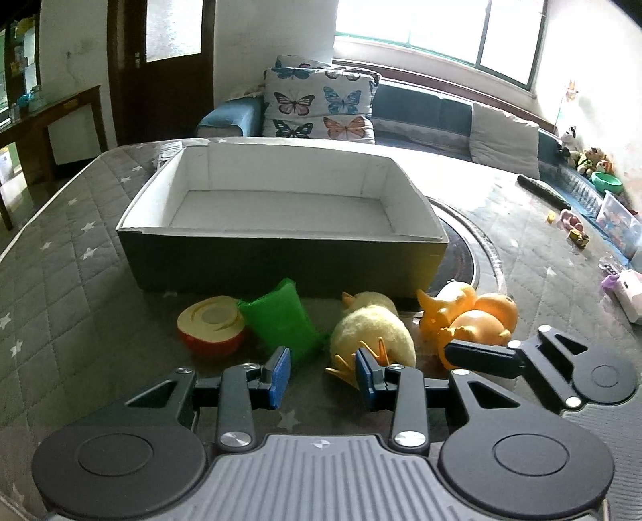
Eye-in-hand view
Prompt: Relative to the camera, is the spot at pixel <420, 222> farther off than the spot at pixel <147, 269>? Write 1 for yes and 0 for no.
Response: 1

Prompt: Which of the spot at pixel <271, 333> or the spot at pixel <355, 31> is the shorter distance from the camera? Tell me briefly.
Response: Going with the spot at pixel <271, 333>.

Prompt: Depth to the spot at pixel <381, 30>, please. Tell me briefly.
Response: It's roughly 6.0 feet from the lens.

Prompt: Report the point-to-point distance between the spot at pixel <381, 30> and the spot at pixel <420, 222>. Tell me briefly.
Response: Best guess: 8.6 feet.

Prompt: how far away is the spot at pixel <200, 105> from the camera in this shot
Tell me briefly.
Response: Roughly 5.8 feet.

